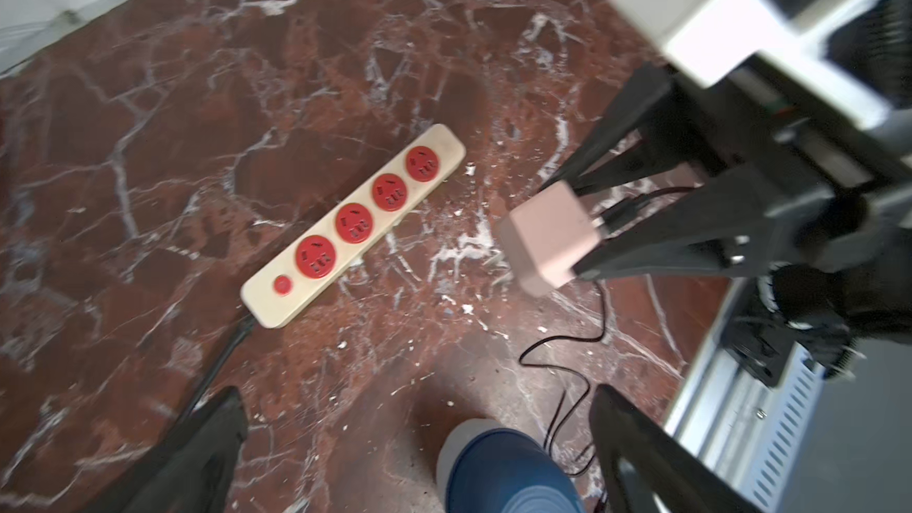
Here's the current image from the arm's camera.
> If this photo were rotated a quarter turn clockwise, which part would the beige power strip end up in, bottom or top?
(A) top
(B) bottom
A
> If the gripper always grabs whichever remaining object is closest to the camera, would it grab the pink plug adapter earlier than the beige power strip?
(A) yes
(B) no
A
> If the arm carries something sideways from the beige power strip to the pink plug adapter, which direction does it move across the picture, right or left?
(A) left
(B) right
B
> Suppose the pink plug adapter and the beige power strip were aligned directly in front of the lens, one behind the other. Which would be hidden, the pink plug adapter or the beige power strip?
(A) the beige power strip
(B) the pink plug adapter
A
